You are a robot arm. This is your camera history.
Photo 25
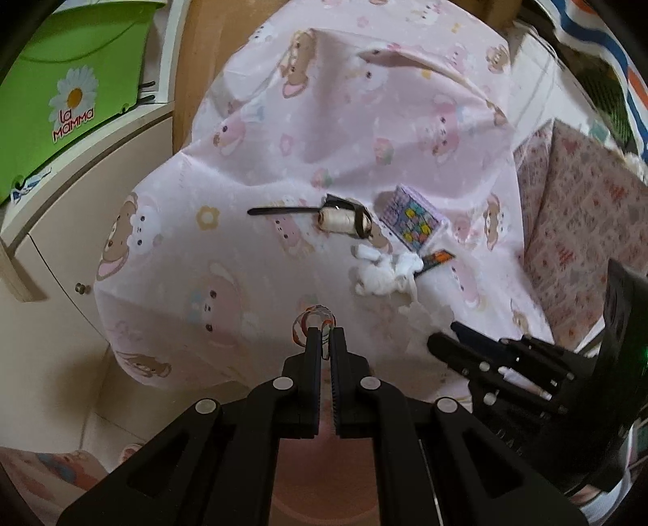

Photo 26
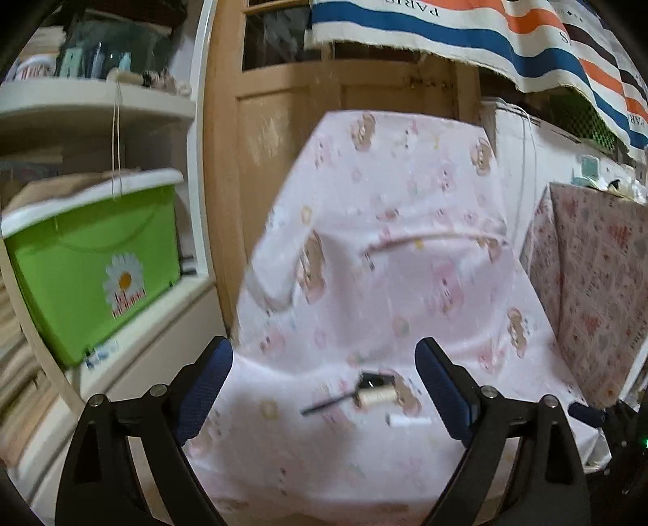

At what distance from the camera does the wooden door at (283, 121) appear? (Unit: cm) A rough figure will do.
The depth is 61 centimeters.
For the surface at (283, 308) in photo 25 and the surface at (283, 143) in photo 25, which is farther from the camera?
The surface at (283, 143) in photo 25 is the more distant one.
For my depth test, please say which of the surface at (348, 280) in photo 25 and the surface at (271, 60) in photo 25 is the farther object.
The surface at (271, 60) in photo 25 is further away.
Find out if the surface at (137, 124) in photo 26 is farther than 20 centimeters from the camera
yep
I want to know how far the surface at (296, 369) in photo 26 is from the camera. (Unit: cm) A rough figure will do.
Maybe 33 centimeters.
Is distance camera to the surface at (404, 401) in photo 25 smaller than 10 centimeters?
yep
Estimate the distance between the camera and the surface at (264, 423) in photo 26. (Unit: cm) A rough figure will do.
Approximately 26 centimeters.
